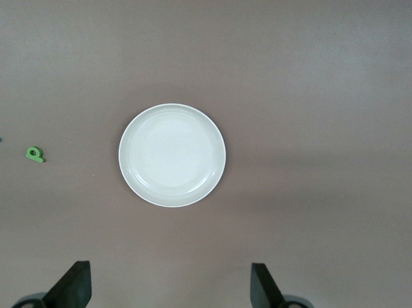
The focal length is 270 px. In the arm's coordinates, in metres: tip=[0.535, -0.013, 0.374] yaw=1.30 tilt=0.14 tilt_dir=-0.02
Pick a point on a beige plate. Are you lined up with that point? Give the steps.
Beige plate: pixel (171, 154)
Where the gripper would land: (176, 153)
Gap right in the image ≈ -0.010 m
Gap up in the image ≈ -0.003 m
Image right, in the arm's axes = (cos(yaw), sin(yaw)) = (cos(1.30), sin(1.30)) = (0.267, 0.964)
Image up, in the arm's axes = (-sin(yaw), cos(yaw)) = (-0.964, 0.267)
Move = gap right · image right + gap up · image up = -0.010 · (0.267, 0.964) + (-0.003) · (-0.964, 0.267) = (0.000, -0.010) m
New position = tip + move = (0.535, -0.013) + (0.000, -0.010) = (0.535, -0.023) m
Distance to move = √(0.000² + (-0.010)²) = 0.010 m
Lined up (within 0.02 m)? 0.010 < 0.02, so yes
